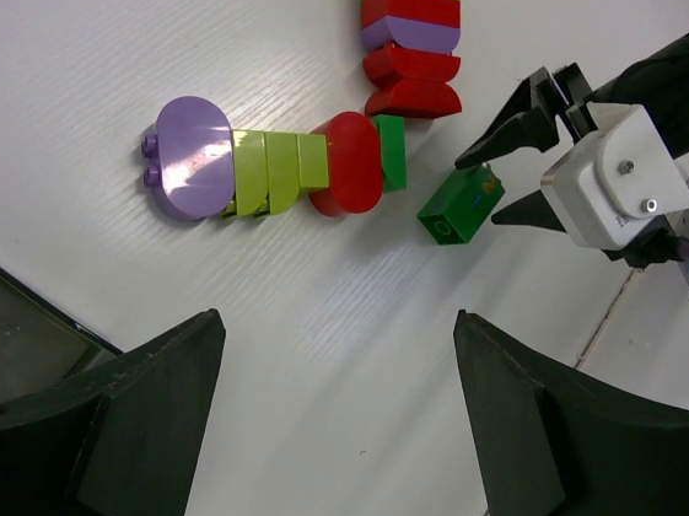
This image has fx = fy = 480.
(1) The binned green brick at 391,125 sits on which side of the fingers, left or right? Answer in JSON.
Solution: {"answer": "right"}
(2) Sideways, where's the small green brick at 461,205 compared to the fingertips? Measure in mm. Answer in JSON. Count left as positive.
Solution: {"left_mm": -81}
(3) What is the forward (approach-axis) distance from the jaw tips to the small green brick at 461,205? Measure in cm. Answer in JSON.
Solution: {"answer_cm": 16.9}
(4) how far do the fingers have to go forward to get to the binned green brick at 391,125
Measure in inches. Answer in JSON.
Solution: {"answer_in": 7.4}
